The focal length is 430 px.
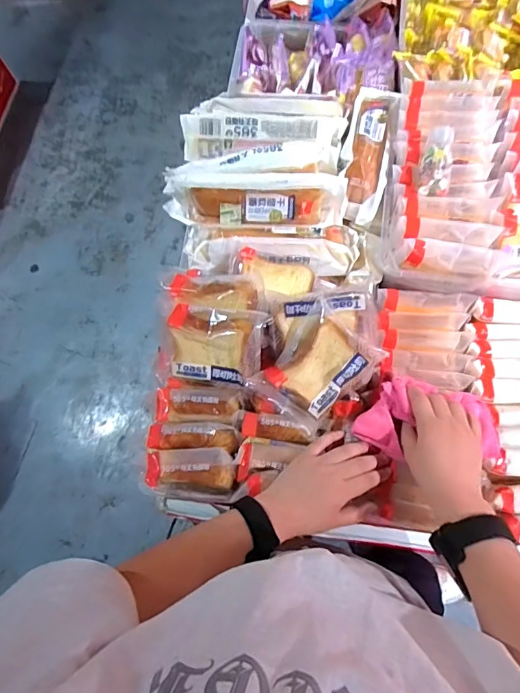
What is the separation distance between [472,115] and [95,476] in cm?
130.5

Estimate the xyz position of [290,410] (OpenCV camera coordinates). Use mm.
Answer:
(38, 81, 538)

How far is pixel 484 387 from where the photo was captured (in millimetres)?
547

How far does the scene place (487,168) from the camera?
0.57 meters

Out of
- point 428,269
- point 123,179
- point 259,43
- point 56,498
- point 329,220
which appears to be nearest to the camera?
point 428,269

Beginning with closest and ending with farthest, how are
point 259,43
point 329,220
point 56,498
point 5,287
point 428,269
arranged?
point 428,269 < point 329,220 < point 259,43 < point 56,498 < point 5,287

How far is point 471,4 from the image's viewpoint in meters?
0.71

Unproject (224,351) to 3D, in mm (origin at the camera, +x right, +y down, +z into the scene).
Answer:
(-44, 6, 526)

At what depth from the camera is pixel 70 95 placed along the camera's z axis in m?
1.76

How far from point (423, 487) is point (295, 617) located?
0.25 meters

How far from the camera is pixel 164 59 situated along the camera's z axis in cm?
186.9

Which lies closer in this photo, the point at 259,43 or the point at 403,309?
the point at 403,309

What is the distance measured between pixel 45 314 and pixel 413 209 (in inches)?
51.47

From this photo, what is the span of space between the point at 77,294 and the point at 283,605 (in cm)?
142.5

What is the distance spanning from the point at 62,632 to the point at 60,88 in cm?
208.1

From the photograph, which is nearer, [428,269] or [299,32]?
[428,269]

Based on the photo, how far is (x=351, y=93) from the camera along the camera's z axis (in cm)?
69.8

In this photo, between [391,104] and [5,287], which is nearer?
[391,104]

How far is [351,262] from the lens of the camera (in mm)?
598

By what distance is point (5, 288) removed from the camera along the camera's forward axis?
146.2 cm

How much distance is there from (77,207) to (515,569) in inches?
67.39

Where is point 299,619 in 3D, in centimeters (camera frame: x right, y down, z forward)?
(2.5, 17.3, 27.1)

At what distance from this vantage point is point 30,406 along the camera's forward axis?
1.37m
